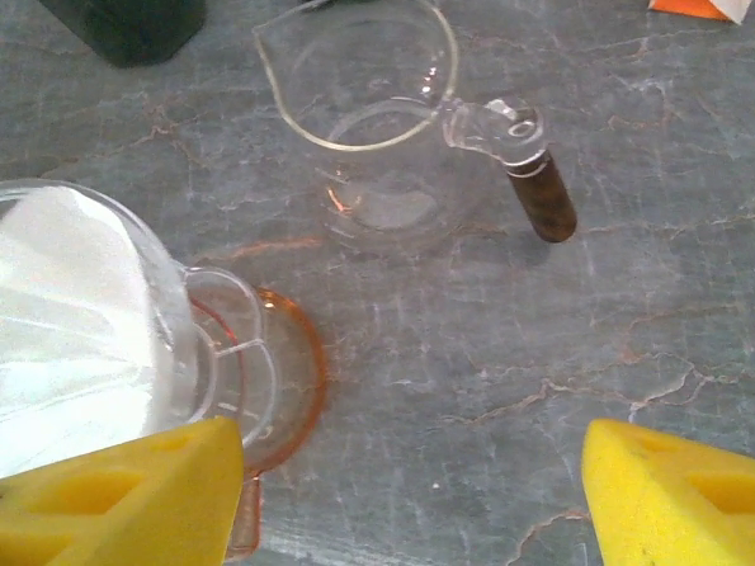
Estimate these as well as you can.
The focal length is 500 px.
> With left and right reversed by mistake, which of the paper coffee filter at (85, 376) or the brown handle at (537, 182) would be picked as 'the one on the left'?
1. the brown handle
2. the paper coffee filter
1
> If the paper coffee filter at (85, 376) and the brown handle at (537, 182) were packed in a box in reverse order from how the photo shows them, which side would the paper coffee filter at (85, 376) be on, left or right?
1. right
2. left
1
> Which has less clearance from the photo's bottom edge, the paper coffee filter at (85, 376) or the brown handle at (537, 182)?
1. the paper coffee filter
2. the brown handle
1
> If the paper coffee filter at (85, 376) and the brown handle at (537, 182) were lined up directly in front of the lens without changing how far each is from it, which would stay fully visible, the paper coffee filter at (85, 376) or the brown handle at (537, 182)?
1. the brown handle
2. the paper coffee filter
2
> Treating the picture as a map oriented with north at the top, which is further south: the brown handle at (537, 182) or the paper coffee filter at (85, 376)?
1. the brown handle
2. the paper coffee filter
2
